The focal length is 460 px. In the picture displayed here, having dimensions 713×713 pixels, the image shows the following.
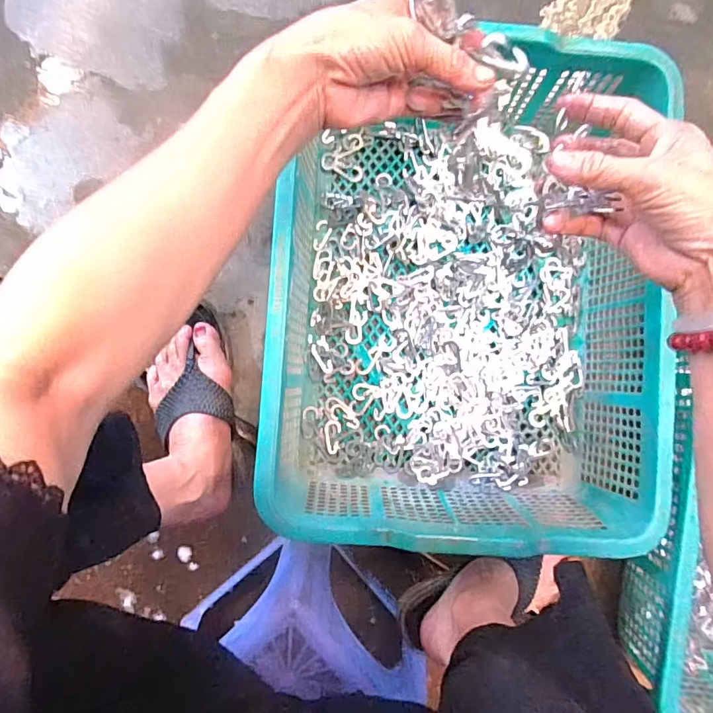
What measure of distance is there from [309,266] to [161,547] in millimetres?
466

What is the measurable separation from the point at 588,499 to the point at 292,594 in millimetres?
333

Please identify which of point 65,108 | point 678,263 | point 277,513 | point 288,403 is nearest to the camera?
point 678,263

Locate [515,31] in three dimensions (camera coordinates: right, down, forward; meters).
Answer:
(0.150, -0.306, 0.434)

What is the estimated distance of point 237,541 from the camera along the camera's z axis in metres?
0.675

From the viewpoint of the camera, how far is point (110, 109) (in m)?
0.545

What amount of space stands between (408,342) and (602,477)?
252 millimetres

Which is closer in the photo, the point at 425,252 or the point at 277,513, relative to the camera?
the point at 277,513

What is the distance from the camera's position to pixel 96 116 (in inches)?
21.49

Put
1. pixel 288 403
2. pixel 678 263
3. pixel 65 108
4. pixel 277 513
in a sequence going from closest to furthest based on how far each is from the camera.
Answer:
pixel 678 263 → pixel 277 513 → pixel 288 403 → pixel 65 108

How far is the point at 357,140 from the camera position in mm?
543

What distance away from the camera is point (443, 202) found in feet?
1.743

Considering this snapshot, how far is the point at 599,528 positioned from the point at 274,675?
354mm

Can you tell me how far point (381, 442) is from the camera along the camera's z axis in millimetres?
528

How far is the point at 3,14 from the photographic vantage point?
56.0 cm

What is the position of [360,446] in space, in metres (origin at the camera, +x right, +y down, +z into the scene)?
(0.005, 0.103, 0.528)

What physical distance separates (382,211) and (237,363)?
0.244m

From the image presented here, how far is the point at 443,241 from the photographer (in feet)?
1.739

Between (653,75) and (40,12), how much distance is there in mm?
691

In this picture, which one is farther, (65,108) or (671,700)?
(65,108)

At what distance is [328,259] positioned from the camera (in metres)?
0.536

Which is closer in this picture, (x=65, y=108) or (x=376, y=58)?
(x=376, y=58)

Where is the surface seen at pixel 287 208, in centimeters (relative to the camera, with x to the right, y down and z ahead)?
(-6.3, -13.5, 42.1)
